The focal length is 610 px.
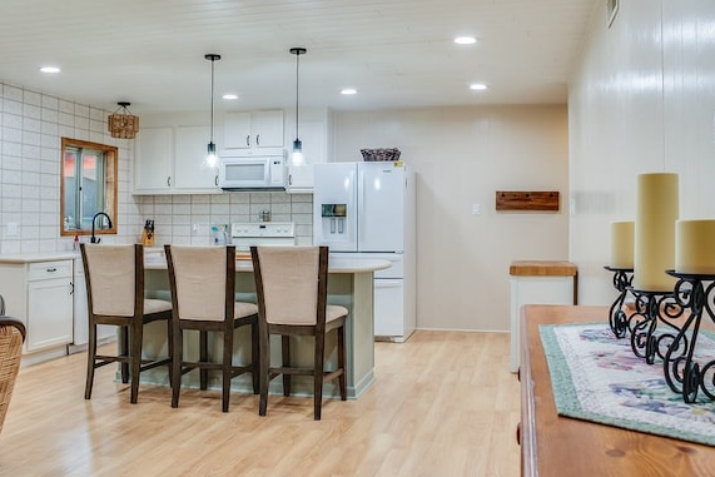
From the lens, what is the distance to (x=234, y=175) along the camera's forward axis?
20.2ft

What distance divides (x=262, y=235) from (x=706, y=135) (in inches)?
208

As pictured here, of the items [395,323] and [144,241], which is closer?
[395,323]

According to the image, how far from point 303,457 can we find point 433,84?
11.3 ft

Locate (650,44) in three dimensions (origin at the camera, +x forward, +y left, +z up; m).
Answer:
(2.04, -1.00, 0.66)

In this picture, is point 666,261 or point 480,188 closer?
point 666,261

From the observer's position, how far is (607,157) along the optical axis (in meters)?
2.98

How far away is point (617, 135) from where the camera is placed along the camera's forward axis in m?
2.71

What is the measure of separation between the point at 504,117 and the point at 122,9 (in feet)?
12.4

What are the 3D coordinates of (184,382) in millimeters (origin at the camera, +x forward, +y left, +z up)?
(4098, 1155, -963)

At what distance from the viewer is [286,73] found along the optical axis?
4813 millimetres

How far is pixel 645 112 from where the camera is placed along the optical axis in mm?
2125

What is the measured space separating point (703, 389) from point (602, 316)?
947 millimetres

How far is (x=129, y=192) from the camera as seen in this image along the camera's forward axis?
262 inches

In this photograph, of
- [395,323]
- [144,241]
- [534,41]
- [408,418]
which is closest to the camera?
[408,418]

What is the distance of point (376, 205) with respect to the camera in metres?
5.67

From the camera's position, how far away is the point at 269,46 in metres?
4.11

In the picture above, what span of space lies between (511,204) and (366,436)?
3.47 metres

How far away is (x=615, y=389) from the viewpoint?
0.98 metres

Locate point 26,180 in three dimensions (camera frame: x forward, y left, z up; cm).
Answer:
(531, 286, 50)

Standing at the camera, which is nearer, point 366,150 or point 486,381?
point 486,381

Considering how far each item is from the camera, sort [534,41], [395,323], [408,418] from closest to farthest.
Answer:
[408,418]
[534,41]
[395,323]

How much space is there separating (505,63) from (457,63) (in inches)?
13.9
